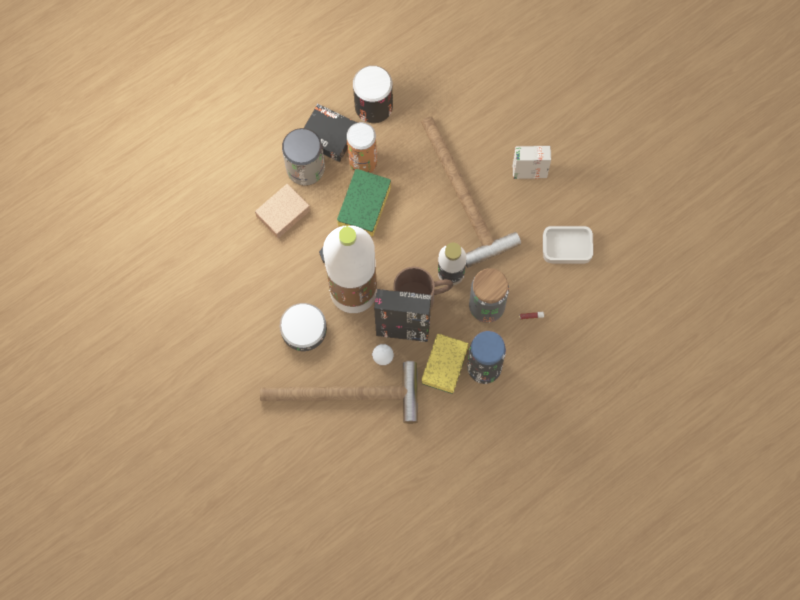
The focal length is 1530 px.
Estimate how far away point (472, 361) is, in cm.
269.2
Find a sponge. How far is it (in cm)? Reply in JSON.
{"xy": [364, 201], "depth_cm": 286.5}
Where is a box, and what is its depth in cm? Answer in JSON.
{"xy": [531, 162], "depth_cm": 283.5}
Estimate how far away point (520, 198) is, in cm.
290.0
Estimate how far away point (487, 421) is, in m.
2.77
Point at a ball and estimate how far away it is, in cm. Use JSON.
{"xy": [383, 354], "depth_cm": 277.3}
